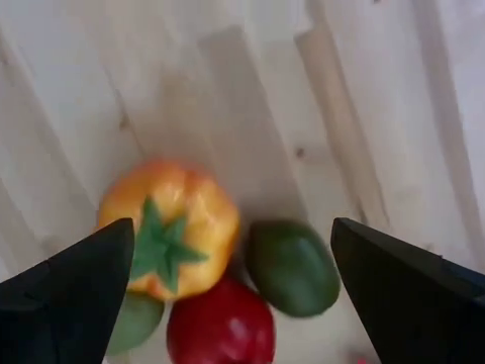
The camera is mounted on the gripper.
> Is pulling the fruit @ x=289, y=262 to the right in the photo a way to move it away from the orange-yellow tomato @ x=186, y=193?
yes
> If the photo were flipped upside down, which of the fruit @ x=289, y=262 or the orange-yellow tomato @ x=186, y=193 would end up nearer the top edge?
the fruit
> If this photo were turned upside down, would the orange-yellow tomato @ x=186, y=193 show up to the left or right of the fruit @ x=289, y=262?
right
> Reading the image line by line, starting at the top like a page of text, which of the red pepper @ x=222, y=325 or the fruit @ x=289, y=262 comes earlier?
the fruit
